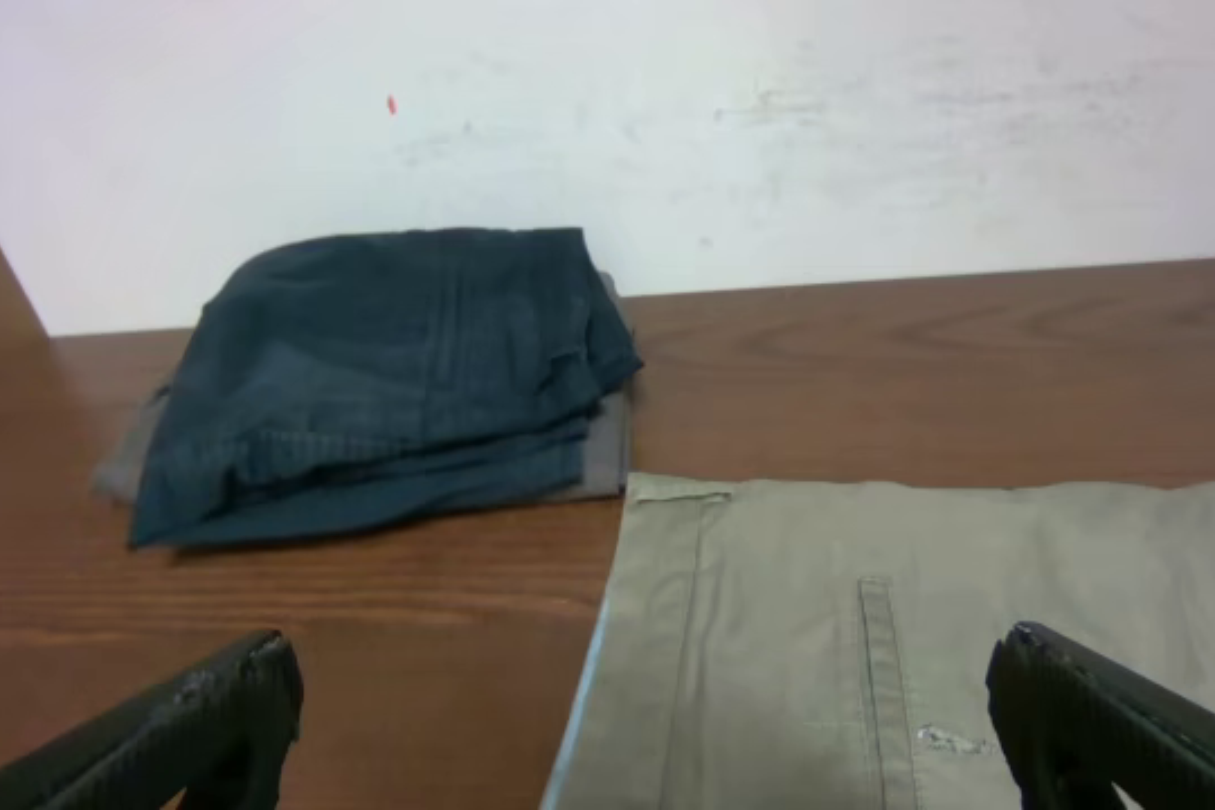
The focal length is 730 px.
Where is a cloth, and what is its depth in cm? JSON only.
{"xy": [403, 363], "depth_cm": 42.4}
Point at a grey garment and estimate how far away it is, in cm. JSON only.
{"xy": [813, 604], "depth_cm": 31.7}
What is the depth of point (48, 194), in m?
0.561
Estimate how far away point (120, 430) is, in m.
0.490
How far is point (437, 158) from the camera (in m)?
0.544
